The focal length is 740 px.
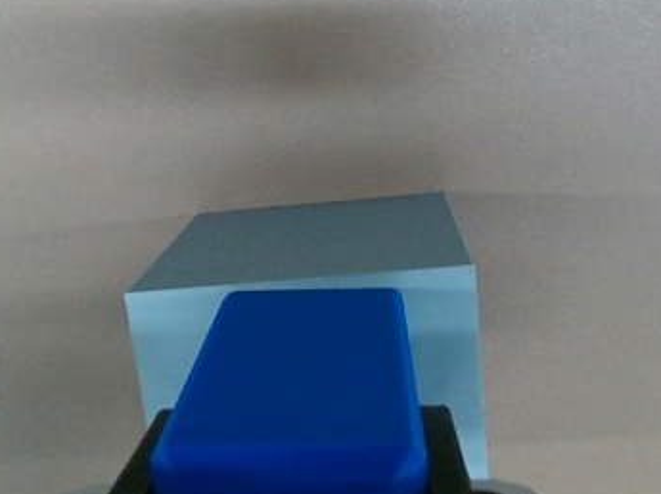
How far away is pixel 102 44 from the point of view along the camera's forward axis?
9.88 inches

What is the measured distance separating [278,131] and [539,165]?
91 mm

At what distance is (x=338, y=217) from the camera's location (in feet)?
0.784

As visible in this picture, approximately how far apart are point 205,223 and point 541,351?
0.423ft

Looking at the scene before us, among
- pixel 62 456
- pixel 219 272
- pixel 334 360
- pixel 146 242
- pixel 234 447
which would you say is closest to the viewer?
pixel 234 447

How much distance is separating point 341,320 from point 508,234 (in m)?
0.110

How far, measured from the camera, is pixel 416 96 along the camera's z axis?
248mm

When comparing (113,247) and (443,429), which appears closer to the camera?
(443,429)

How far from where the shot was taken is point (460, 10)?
0.785 feet

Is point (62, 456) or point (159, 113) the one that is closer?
point (159, 113)

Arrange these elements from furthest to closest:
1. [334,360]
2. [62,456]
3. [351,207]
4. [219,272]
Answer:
[62,456]
[351,207]
[219,272]
[334,360]

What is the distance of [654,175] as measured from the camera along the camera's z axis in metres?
0.250

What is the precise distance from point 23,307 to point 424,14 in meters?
0.181

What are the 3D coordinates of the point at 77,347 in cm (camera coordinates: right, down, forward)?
(-9.5, 3.7, 28.5)

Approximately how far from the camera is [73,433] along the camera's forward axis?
295 millimetres

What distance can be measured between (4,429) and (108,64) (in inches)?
5.86

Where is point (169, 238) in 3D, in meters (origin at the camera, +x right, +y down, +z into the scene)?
(-0.058, -0.004, 0.269)

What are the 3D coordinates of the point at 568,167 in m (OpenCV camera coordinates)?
(0.082, -0.028, 0.252)

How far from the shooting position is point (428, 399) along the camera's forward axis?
0.629 feet

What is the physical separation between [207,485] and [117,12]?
178 mm

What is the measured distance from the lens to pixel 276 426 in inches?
5.25

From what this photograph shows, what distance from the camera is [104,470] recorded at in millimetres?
299

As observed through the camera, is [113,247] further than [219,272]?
Yes
